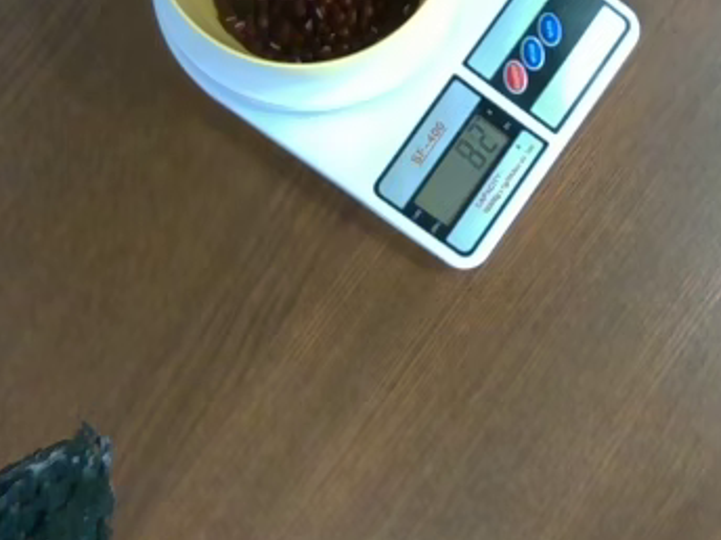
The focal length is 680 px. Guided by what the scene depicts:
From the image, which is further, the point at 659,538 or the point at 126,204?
the point at 126,204

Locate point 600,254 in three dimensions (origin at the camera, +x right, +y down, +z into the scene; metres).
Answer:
(0.118, -0.008, 0.323)

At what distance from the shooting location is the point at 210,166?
346 millimetres

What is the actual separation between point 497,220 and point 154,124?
178 millimetres

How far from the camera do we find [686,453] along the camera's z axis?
1.028 feet

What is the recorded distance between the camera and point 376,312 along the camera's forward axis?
13.10 inches

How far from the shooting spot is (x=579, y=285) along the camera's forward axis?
12.73 inches

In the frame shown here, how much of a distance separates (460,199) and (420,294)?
5.1 cm

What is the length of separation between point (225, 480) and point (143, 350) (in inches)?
2.90

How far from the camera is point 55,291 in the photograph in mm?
350

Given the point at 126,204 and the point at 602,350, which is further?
the point at 126,204

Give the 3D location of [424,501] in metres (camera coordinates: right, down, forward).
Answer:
(0.031, 0.110, 0.325)

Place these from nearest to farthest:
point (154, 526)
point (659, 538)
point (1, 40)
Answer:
1. point (659, 538)
2. point (154, 526)
3. point (1, 40)

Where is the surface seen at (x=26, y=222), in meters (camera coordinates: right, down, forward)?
(-0.163, -0.024, 0.354)

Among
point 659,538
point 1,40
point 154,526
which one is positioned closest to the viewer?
point 659,538

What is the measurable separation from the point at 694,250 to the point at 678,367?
2.29 inches

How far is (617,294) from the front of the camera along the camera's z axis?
0.321m

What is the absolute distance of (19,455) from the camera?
0.347 metres

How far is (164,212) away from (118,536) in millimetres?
156

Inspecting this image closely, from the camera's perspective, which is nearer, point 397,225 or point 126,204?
point 397,225

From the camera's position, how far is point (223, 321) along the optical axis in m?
0.340

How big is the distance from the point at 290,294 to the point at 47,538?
25.3cm

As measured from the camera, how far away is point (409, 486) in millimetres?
326
